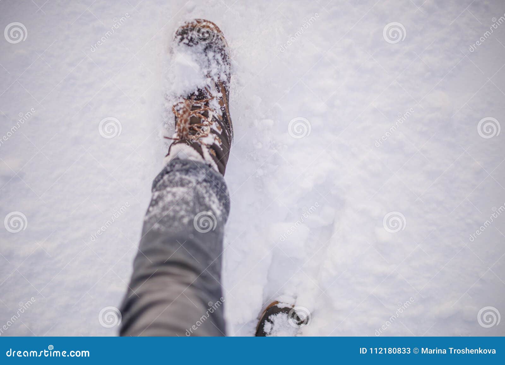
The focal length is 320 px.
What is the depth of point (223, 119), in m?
0.573
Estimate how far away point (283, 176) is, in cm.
58.4
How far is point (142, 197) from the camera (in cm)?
59.2
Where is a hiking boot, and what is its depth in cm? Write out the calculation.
Position in the image: (202, 95)
Opposite edges: (199, 19), (205, 161)
Span in the image = √((205 − 199)² + (161 − 19)²) = 142 px
Physical span ≈ 25.0 cm
Distance = focal length × physical span ÷ span in the image = 320 × 25.0 ÷ 142 = 56.3 cm
